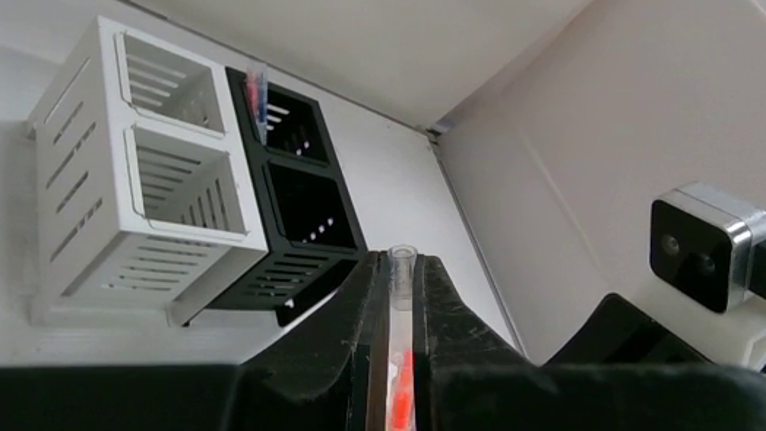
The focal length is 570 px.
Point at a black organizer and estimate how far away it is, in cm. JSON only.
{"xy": [298, 244], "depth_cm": 43.9}
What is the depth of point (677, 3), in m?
0.871
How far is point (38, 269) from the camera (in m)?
0.415
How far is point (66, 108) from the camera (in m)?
0.422
